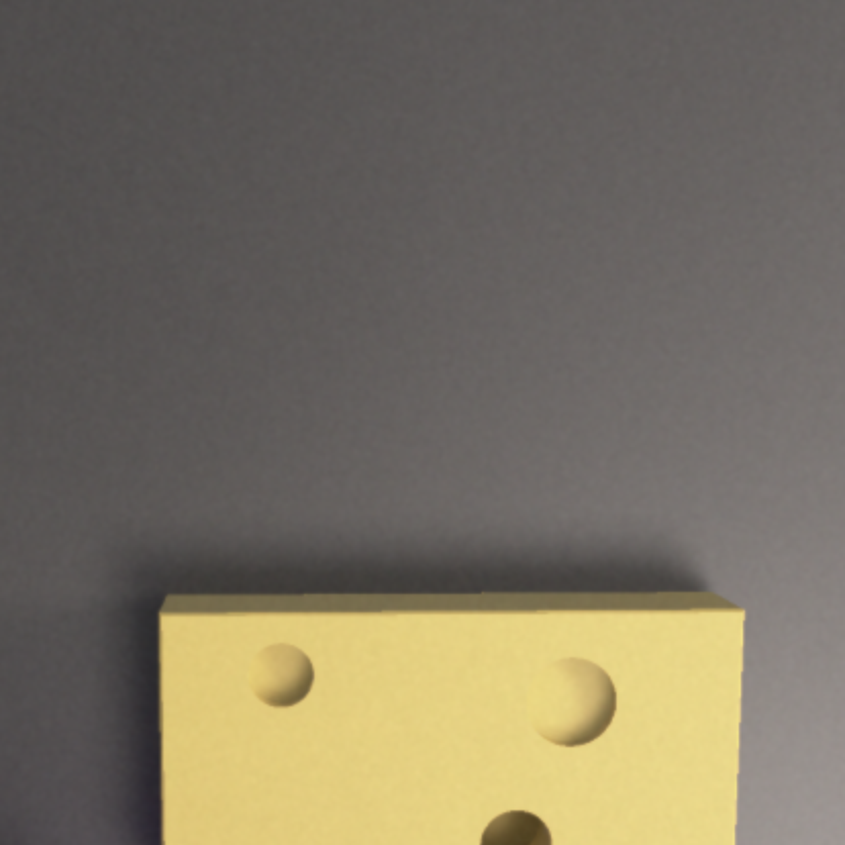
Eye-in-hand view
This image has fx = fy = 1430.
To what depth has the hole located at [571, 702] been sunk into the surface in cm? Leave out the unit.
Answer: 0.3
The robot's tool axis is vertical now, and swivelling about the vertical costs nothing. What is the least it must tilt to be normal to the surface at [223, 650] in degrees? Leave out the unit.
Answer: 0
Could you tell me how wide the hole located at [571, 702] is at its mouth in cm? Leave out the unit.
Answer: 1.7
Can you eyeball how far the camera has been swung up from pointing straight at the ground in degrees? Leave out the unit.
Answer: 6
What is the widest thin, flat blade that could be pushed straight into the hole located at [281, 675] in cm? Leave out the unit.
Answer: 1.2
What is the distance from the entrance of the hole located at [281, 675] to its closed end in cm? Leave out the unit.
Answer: 0.4
